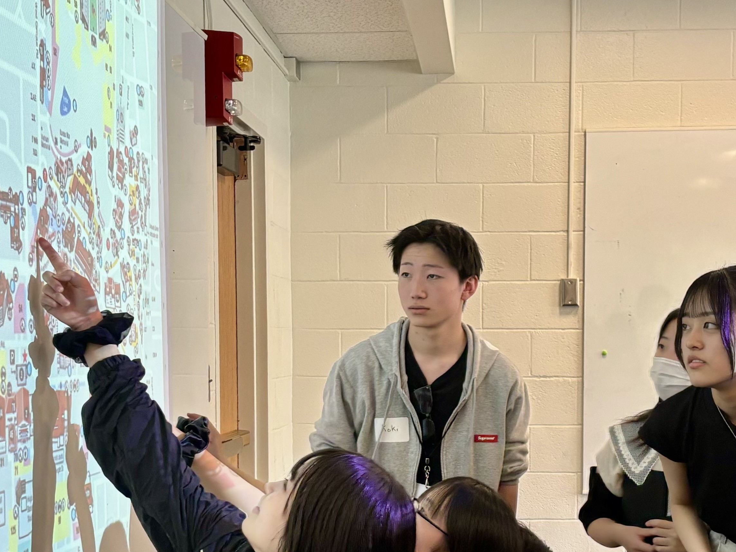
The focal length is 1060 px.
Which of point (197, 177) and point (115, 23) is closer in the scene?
point (115, 23)

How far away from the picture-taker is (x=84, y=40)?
72.4 inches

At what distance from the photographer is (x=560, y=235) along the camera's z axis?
453cm

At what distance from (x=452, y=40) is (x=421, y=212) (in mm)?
711

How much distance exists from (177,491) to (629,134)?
332 centimetres

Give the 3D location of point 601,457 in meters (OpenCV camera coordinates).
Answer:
(0.56, 0.44, 2.51)

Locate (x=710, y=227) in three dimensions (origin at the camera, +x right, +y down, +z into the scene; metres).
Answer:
(1.42, -0.20, 4.40)

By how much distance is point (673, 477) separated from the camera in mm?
2101

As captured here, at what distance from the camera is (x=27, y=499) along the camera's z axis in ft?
5.07

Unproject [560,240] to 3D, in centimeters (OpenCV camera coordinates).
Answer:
(82, -14, 452)

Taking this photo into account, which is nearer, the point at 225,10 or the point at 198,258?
the point at 198,258

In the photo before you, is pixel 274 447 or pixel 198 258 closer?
pixel 198 258

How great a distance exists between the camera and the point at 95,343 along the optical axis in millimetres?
1654

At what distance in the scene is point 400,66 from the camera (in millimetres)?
4660

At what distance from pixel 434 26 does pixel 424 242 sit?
1.67m

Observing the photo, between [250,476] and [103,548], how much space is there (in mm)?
2257

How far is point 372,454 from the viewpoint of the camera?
252cm

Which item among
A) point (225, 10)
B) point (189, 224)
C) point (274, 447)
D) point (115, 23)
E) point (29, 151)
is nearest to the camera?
point (29, 151)

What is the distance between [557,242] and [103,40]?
289 centimetres

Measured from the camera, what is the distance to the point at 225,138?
3.93 metres

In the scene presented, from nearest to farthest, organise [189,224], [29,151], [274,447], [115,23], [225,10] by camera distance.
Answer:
[29,151], [115,23], [189,224], [225,10], [274,447]

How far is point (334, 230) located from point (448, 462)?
7.56ft

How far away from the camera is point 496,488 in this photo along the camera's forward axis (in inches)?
98.7
